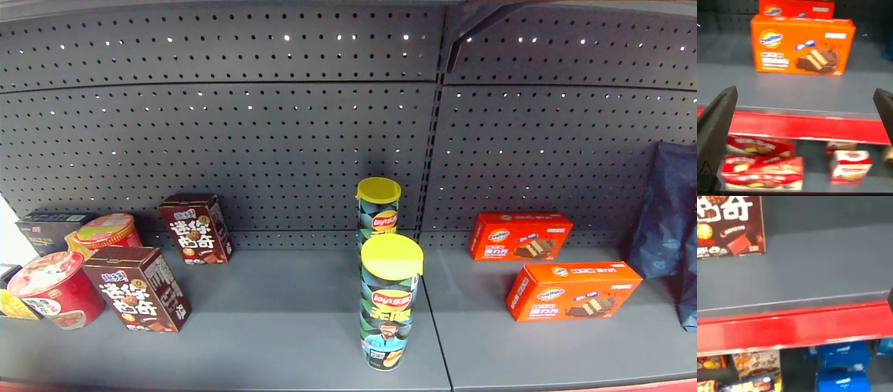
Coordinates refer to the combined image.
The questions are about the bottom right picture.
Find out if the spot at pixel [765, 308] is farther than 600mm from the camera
Nope.

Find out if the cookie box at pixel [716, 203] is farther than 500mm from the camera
Nope.

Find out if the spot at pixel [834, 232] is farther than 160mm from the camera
Yep.

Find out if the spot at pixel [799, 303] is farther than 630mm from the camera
Nope.

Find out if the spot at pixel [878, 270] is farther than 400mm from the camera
Nope.

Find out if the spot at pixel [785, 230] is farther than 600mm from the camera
Nope.

